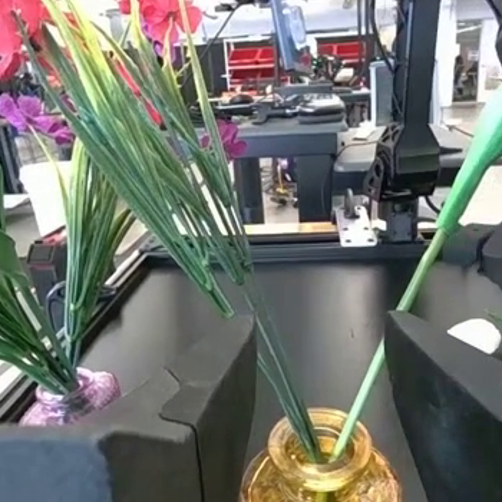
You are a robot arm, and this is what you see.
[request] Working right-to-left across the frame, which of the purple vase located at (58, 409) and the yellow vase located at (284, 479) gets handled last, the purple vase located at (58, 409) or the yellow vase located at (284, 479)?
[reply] the purple vase
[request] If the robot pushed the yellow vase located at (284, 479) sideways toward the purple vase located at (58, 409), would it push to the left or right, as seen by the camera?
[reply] left
